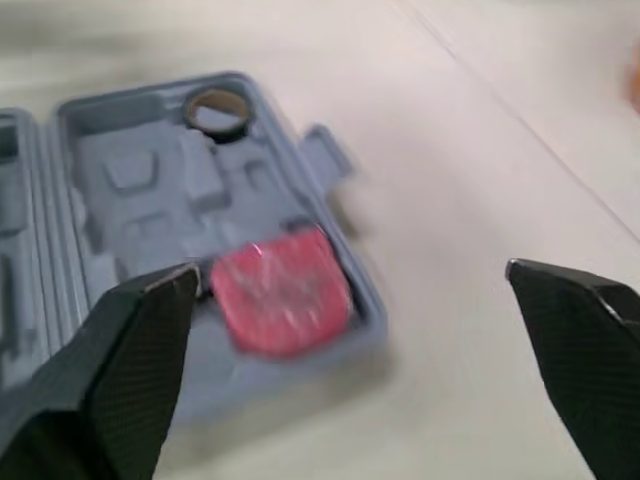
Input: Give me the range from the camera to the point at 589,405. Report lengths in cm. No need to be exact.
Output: About 7 cm
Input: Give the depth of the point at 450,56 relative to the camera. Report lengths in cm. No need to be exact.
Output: About 36 cm
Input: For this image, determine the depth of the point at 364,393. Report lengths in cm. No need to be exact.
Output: About 18 cm
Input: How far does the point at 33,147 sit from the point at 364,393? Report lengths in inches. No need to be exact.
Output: About 8 in
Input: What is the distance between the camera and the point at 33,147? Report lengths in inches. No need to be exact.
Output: About 9 in
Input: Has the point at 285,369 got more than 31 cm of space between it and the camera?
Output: No
